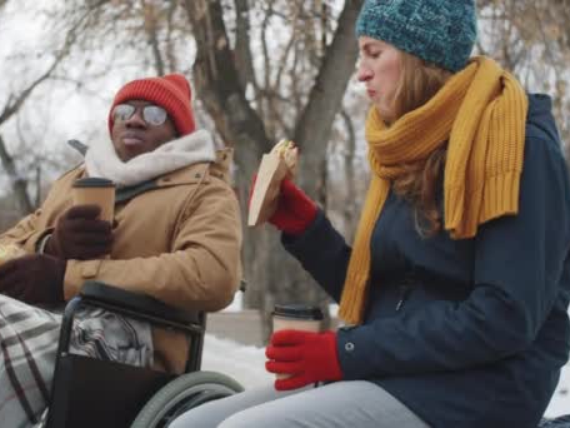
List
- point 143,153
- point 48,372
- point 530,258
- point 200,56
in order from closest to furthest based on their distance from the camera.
point 530,258, point 48,372, point 143,153, point 200,56

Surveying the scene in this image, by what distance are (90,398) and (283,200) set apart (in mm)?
784

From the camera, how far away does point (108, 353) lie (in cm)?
264

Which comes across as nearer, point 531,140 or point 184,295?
point 531,140

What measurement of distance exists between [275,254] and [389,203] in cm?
597

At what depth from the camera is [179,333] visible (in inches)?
114

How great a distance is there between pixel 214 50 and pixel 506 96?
5.99 meters

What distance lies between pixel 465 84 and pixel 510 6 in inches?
230

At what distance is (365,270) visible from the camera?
2.11 metres

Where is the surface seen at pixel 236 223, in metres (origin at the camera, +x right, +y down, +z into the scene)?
(-0.17, 0.03, 3.13)

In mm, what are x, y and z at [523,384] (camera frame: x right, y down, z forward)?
(473, 339, 1811)

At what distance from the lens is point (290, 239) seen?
7.75 ft

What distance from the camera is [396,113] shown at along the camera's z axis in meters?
1.99

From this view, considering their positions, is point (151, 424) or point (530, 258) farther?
point (151, 424)

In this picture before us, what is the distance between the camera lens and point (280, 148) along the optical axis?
220cm

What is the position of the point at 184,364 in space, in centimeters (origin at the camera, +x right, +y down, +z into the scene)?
(-33, 49, 292)

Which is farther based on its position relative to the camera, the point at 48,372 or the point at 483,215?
the point at 48,372

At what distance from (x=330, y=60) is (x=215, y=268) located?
4840 millimetres

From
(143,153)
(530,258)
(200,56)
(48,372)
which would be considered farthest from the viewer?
(200,56)

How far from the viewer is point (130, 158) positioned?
10.9 ft

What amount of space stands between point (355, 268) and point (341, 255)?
23 centimetres

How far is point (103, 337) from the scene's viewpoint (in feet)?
8.68

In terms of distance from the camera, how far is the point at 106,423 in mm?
2560
